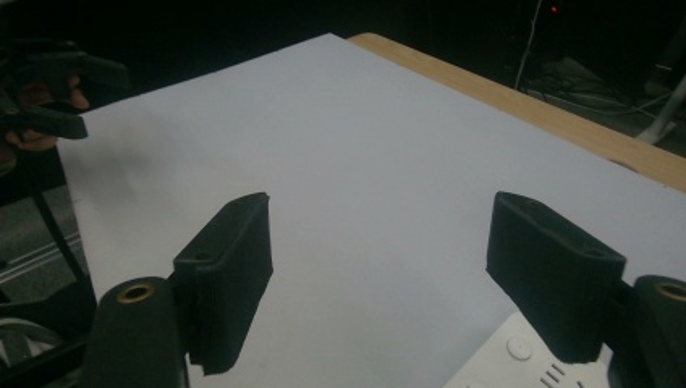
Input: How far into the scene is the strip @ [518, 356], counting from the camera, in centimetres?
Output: Approximately 21.0 centimetres.
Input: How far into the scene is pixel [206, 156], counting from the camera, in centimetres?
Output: Approximately 42.8 centimetres.
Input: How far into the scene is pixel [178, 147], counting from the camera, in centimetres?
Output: Approximately 44.4 centimetres.
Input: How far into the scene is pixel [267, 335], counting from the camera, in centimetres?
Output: Approximately 26.4 centimetres.
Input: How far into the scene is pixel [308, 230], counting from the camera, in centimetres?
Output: Approximately 33.6 centimetres.
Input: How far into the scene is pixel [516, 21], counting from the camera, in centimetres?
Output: Approximately 150.3 centimetres.
